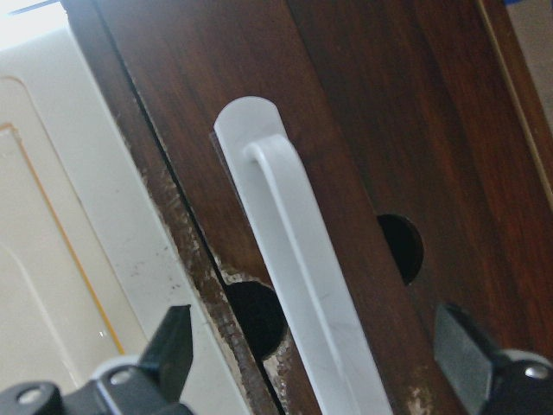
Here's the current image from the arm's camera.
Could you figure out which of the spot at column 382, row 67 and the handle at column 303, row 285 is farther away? spot at column 382, row 67
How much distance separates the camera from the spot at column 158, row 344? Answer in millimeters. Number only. 113
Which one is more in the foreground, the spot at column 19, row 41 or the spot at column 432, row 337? spot at column 19, row 41
